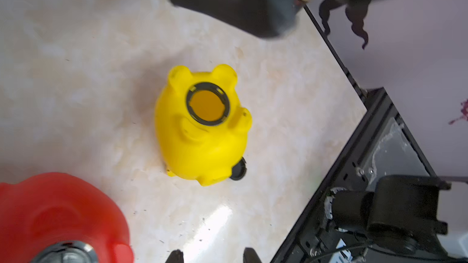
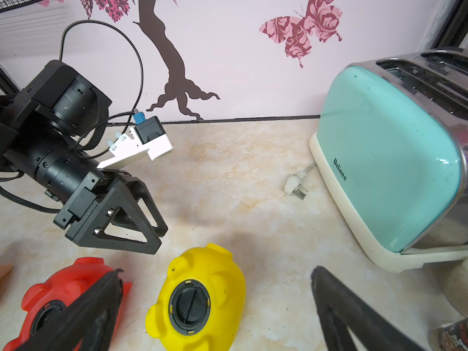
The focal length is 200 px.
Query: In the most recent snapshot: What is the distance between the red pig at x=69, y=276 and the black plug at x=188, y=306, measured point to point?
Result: about 16.2cm
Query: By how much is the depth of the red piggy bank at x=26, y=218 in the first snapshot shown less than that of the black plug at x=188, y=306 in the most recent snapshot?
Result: 7.6cm
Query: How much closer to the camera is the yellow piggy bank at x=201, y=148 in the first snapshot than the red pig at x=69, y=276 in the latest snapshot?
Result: 5.6cm
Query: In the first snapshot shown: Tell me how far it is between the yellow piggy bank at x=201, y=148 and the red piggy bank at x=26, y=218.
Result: about 13.4cm
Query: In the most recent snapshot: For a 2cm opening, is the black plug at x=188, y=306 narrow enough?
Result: nope
